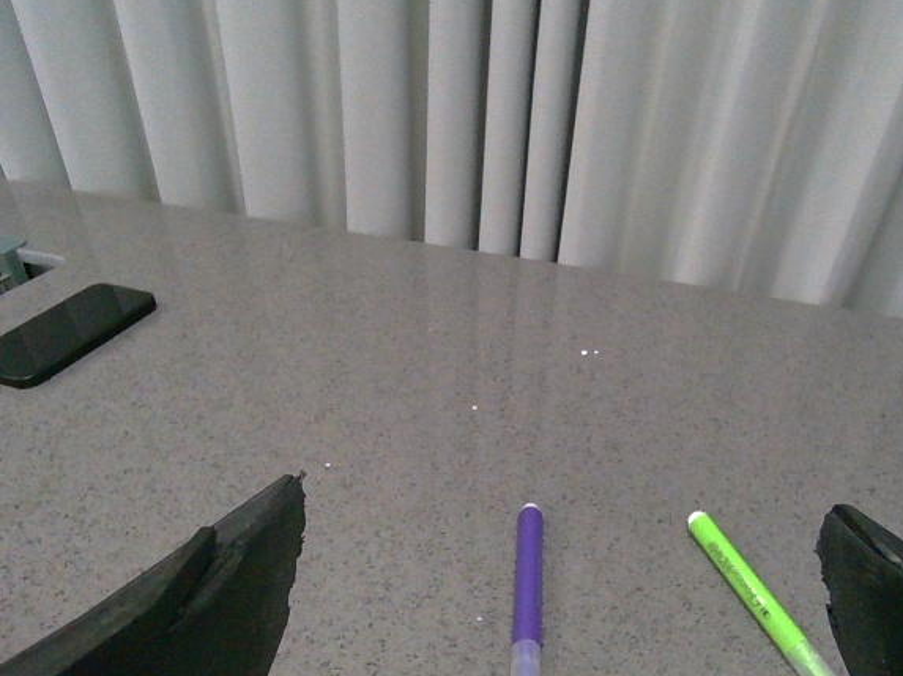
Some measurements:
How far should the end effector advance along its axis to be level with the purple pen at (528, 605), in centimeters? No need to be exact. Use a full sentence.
The gripper's remaining advance to be level with the purple pen at (528, 605) is 15 centimeters.

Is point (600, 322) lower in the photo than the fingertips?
No.

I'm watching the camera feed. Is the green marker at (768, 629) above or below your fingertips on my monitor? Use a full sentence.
In the photo, the green marker at (768, 629) is below the fingertips.

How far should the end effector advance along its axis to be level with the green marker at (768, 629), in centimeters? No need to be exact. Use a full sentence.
The gripper's remaining advance to be level with the green marker at (768, 629) is 15 centimeters.

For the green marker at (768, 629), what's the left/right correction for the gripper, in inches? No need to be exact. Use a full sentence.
To line the gripper up with the green marker at (768, 629), it needs to move 5 inches right.

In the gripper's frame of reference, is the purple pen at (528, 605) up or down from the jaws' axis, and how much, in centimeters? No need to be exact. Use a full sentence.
The gripper's vertical error to the purple pen at (528, 605), expressed in its own frame, is 21 centimeters down.

